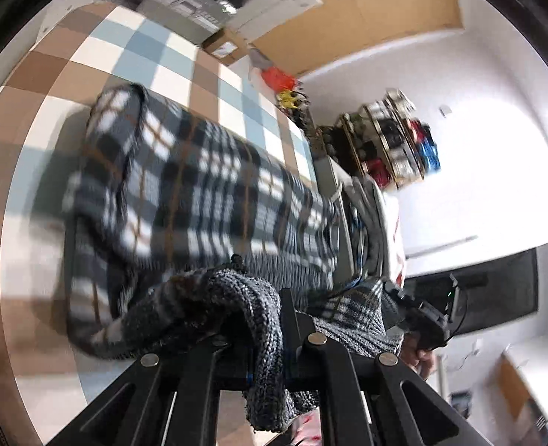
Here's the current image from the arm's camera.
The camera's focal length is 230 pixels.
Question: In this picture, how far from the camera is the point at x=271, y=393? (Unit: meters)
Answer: 0.063 m

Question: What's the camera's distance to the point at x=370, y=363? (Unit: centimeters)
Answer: 6.6 cm

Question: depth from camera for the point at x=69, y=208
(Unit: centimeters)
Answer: 10.7 cm

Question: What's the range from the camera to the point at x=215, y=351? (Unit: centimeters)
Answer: 6.9 cm

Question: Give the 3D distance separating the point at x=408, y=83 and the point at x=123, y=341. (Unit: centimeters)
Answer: 227.6 cm

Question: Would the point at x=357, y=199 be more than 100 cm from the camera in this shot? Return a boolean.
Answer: False

